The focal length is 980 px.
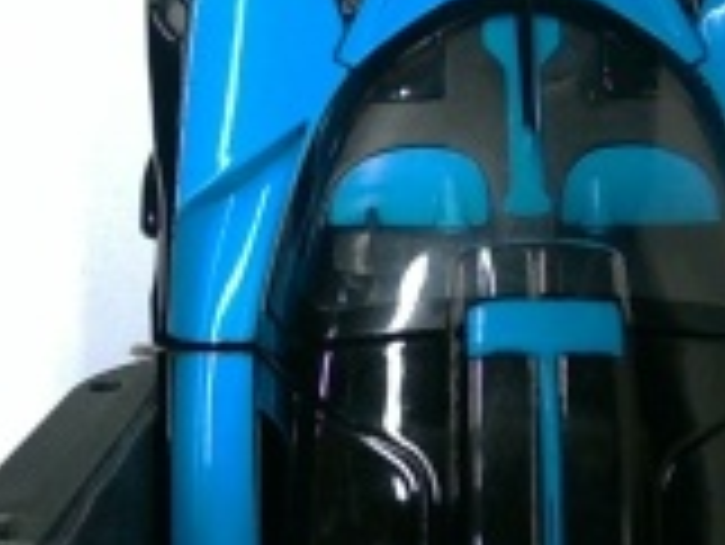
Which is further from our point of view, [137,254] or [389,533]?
[137,254]

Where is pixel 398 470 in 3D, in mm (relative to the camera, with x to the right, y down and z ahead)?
(3, 14, 67)

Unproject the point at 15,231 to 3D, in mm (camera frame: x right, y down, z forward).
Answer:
(-39, -4, 113)

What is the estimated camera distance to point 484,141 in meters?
0.074

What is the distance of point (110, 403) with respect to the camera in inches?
3.16

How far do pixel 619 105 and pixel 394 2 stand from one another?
1.9 cm

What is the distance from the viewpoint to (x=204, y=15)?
0.252 feet

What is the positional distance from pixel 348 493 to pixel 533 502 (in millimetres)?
13

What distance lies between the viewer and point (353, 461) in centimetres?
6.8

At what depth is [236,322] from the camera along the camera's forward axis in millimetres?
74

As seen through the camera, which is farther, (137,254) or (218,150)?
(137,254)

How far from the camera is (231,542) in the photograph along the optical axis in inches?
2.81

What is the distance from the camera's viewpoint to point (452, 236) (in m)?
0.072

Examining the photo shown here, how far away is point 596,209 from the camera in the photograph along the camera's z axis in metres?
0.071

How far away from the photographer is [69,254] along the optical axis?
0.112 metres

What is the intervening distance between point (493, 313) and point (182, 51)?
0.032m

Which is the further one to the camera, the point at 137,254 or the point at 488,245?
the point at 137,254

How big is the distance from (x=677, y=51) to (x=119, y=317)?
66mm

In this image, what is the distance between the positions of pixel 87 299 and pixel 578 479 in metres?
0.066

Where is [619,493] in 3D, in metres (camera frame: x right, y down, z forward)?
(0.017, 0.015, 0.063)
